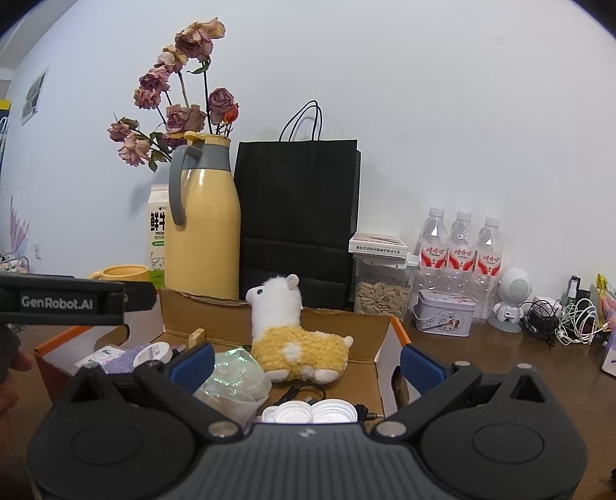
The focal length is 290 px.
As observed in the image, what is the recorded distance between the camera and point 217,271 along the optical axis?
18.20 inches

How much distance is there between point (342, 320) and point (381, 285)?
172 millimetres

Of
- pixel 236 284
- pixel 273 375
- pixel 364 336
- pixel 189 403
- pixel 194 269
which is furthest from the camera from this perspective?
pixel 236 284

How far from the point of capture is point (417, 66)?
1.618 ft

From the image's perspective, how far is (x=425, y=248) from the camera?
0.537 m

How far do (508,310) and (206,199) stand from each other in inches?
24.88

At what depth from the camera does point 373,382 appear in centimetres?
31.7

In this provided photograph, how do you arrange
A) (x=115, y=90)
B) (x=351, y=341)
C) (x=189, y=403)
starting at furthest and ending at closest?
(x=115, y=90)
(x=351, y=341)
(x=189, y=403)

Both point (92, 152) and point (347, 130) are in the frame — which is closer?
point (347, 130)

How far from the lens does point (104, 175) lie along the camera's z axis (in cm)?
78.3

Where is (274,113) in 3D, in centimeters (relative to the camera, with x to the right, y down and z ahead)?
(-8.2, -39.3, 60.3)

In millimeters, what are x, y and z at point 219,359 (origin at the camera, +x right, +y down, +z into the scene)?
(-68, 63, 207)

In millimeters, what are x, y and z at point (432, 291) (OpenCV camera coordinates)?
(240, 27, 517)

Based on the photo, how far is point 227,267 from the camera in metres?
0.474

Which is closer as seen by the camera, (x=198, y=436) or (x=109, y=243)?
(x=198, y=436)

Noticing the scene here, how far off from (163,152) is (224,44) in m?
0.380

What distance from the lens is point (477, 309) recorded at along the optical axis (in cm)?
51.7

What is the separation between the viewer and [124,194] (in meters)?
0.770

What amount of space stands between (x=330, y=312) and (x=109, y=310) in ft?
0.874

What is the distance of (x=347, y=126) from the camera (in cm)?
57.1

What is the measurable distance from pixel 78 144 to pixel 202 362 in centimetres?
128.0

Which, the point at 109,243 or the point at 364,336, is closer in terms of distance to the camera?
the point at 364,336

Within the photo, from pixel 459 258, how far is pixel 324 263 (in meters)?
0.274
